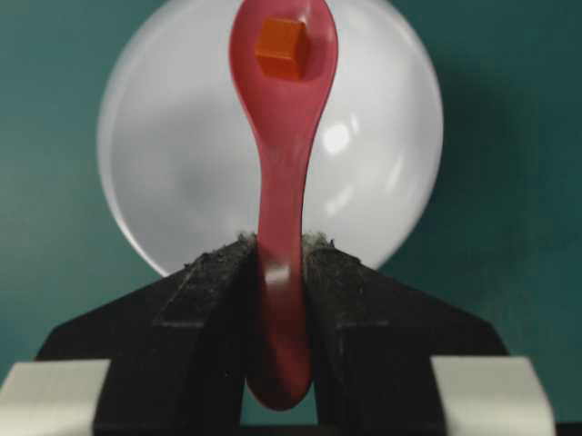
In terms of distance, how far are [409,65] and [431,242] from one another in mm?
94

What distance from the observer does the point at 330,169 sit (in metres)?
0.314

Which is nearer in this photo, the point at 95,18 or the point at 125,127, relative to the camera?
the point at 125,127

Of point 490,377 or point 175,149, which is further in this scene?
point 175,149

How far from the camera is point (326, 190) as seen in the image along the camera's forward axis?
31.1 centimetres

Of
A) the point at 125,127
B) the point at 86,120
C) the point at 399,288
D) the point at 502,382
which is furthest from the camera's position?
the point at 86,120

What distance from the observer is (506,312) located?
294mm

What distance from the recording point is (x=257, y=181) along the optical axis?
12.48 inches

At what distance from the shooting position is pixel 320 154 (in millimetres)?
317

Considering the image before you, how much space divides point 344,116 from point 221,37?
0.075 meters

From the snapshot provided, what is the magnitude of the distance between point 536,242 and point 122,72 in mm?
221

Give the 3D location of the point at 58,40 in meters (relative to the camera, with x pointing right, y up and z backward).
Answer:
(-0.146, 0.119, -0.377)

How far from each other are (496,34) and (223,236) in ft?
0.606

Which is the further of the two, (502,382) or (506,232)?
(506,232)

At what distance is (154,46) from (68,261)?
138 millimetres

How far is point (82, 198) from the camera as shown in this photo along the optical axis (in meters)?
0.351

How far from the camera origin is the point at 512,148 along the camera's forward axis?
1.018ft

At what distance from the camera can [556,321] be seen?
0.290 meters

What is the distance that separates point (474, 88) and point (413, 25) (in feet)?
0.162

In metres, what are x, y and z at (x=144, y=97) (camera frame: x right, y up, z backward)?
(-0.070, 0.063, -0.289)

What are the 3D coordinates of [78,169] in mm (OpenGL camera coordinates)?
(-126, 34, -356)

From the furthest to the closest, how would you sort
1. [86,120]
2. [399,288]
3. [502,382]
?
[86,120]
[399,288]
[502,382]

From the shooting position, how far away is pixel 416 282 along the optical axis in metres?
0.306
